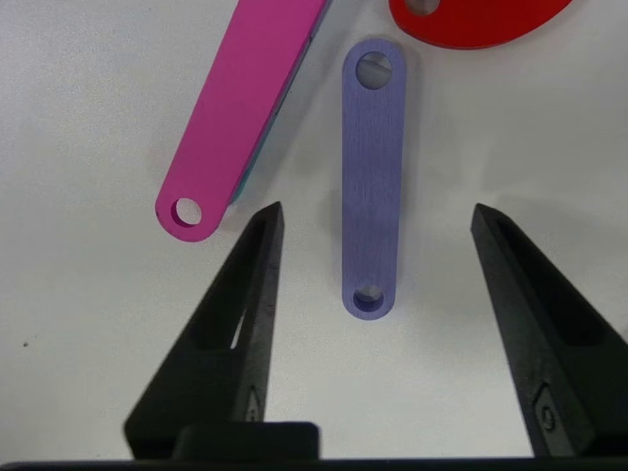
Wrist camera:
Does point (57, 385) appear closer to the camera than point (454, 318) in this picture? No.
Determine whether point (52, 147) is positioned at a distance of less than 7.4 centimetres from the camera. No.
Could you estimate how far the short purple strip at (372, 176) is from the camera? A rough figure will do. Close to 13 centimetres.
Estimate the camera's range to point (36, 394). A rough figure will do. It's 18 centimetres away.
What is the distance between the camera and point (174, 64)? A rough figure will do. That's 13 centimetres.
